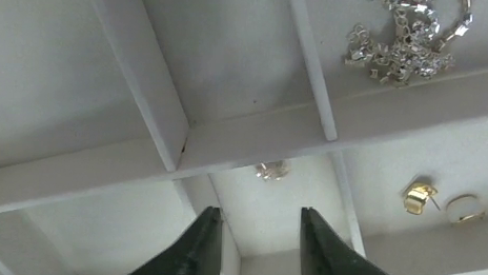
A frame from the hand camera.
Suppose a toy car drives from the gold earring at (421, 196) straight to the photo's left side. Does it have to cross the middle of the photo?
yes

Is the tray at (130, 56) closer to the left or right edge of the photo?
left

